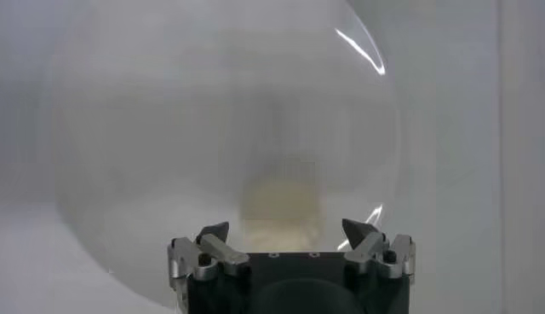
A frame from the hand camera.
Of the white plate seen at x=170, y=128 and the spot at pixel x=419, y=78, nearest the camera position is the white plate seen at x=170, y=128.
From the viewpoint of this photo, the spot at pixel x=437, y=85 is 13.1 inches away.
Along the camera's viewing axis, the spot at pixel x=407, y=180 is 12.6 inches out.
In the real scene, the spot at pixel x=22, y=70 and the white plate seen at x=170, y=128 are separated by 4.6 inches, point to point.
